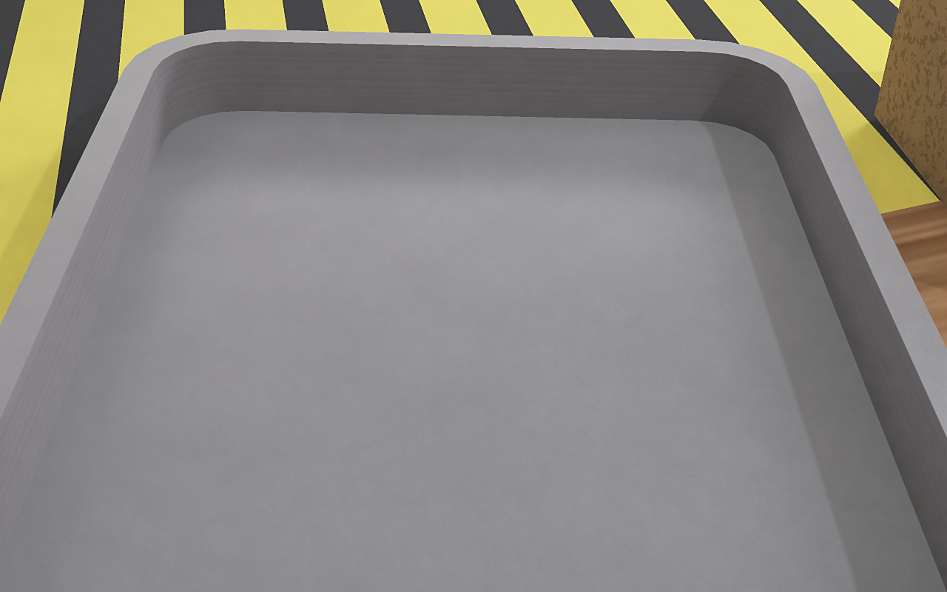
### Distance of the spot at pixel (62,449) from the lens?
It's roughly 0.238 m from the lens.

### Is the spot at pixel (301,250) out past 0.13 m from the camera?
yes

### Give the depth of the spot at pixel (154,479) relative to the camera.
The camera is 0.232 m from the spot at pixel (154,479).

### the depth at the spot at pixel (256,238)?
Somewhere near 0.296 m.

